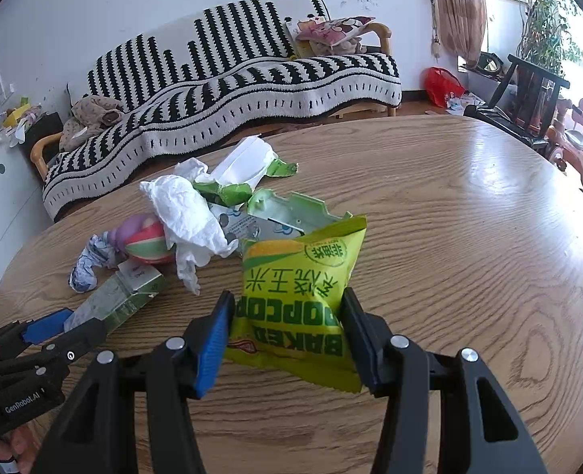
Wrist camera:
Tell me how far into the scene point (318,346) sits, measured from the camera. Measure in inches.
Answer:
approx. 3.7 in
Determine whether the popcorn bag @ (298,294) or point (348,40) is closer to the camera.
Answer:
the popcorn bag @ (298,294)
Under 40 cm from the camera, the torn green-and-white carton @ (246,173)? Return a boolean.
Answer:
true
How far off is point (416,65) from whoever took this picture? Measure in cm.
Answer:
approx. 152.9 cm
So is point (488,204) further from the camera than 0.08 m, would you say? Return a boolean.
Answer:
true
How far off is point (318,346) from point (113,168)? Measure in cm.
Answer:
approx. 97.5 cm
